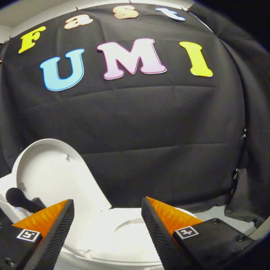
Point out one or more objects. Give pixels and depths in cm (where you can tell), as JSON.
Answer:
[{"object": "black knob", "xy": [17, 197], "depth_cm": 16.3}, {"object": "toilet", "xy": [104, 243]}, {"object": "raised lid", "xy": [53, 175], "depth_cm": 36.1}]

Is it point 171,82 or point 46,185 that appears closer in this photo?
point 46,185

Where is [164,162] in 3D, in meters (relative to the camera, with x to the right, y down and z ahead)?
(0.180, 0.181, 0.791)

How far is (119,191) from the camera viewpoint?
82.0 cm

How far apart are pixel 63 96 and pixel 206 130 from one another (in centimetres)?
88.5

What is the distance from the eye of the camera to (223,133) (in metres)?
0.767

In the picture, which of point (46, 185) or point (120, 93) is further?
point (120, 93)

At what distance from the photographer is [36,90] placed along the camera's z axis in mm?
699

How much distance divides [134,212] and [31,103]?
3.144ft

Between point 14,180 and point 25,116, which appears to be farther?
point 25,116

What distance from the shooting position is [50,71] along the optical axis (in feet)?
2.242

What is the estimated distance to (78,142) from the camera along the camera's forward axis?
76.2 centimetres

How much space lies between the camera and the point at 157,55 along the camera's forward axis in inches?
27.05

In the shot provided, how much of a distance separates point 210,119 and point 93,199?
0.808 metres

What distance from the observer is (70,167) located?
0.457 m

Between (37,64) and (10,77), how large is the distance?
305 mm

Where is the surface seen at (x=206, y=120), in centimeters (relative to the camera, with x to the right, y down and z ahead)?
(43.5, -10.8, 75.3)

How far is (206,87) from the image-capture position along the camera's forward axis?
0.719 metres
